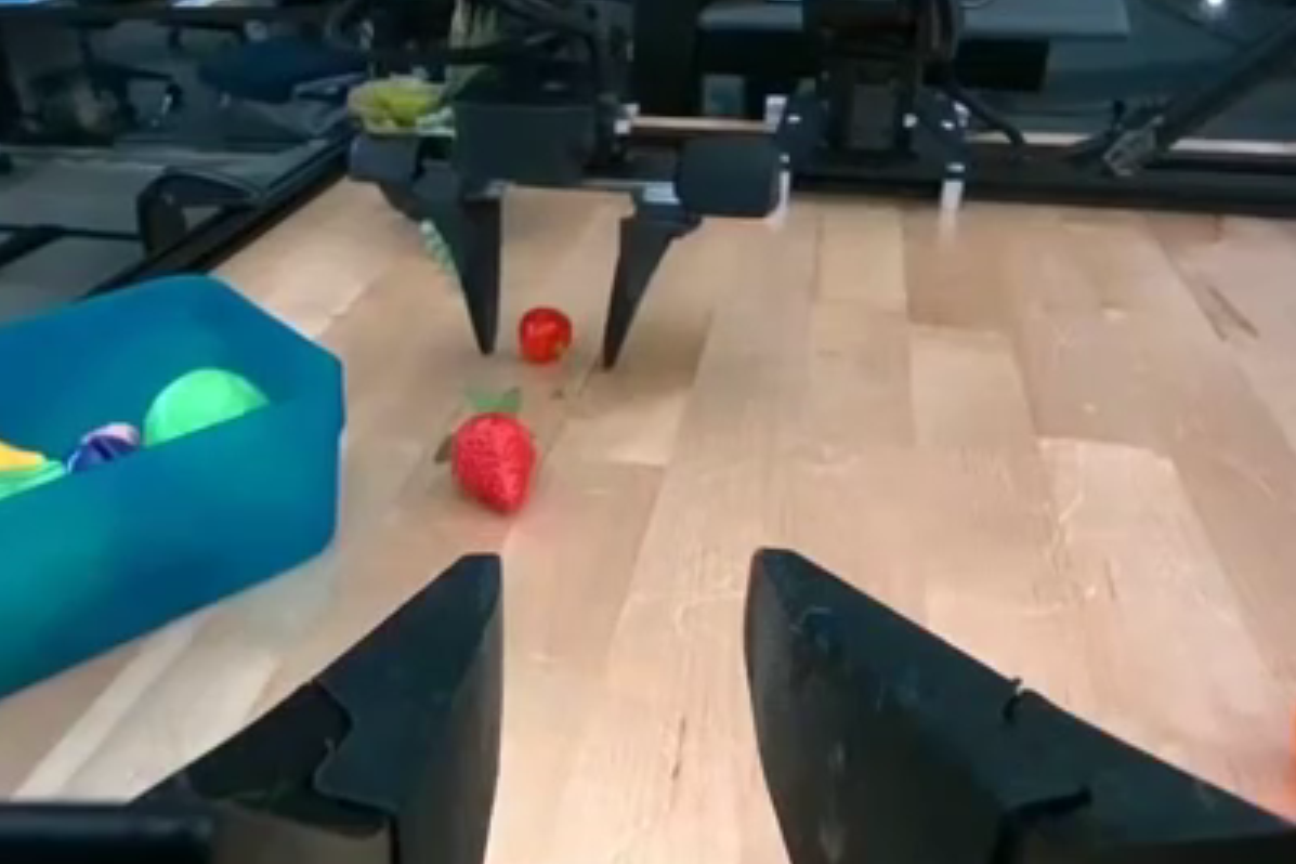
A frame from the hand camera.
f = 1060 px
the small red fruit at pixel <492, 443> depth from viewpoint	379 mm
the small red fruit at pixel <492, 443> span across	29 mm
